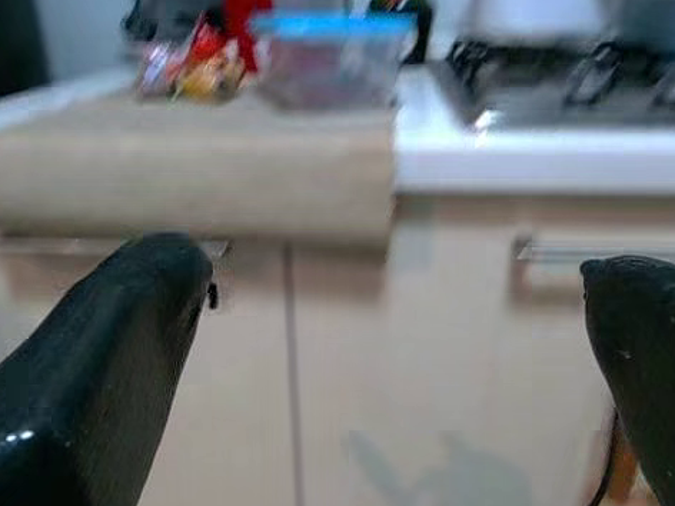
camera depth of pixel [150, 353]: 78 mm
est. distance pixel [502, 125] to pixel [39, 226]: 361 mm
Euclidean distance pixel [392, 495] to pixel [336, 177]: 347 mm
pixel [23, 246] vs pixel [392, 495] nearer: pixel [23, 246]
pixel [336, 177] depth: 403 mm
depth to pixel [524, 217]: 433 mm
pixel [502, 125] depth estimate: 445 mm
depth to pixel [39, 226]: 434 mm
